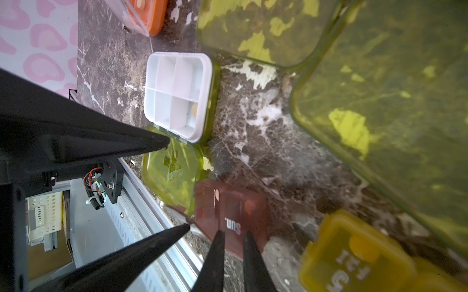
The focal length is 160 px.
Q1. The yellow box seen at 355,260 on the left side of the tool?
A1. nope

